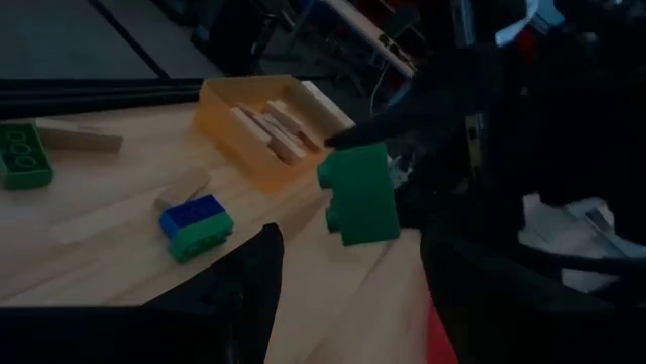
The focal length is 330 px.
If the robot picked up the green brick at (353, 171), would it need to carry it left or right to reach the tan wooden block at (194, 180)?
left
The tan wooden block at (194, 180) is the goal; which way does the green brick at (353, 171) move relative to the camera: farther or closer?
farther
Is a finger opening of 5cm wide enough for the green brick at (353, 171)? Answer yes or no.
Yes.
